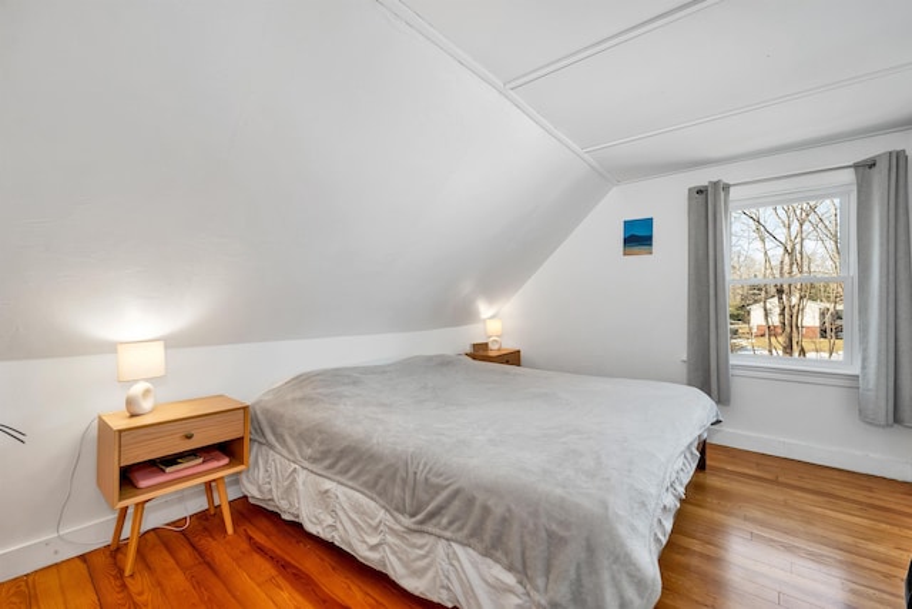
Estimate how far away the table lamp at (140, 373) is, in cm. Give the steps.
Edge pixels: (139, 341), (142, 415)
Physical size: about 36.1 cm
Size in pixels = sqrt((142 - 139)^2 + (415 - 341)^2) = 74 px
Focal length: about 420 px
Distance = focal length * physical size / size in pixels = 420 * 36.1 / 74 = 204.9 cm
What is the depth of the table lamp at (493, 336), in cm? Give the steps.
Edge pixels: (492, 317), (495, 350)
Physical size: about 35.5 cm
Size in pixels = sqrt((495 - 492)^2 + (350 - 317)^2) = 33 px
Distance = focal length * physical size / size in pixels = 420 * 35.5 / 33 = 451.8 cm
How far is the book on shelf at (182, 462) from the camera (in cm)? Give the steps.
Edge pixels: (157, 467), (202, 457)
Physical size: about 23.4 cm
Size in pixels = sqrt((202 - 157)^2 + (467 - 457)^2) = 46 px
Distance = focal length * physical size / size in pixels = 420 * 23.4 / 46 = 213.7 cm
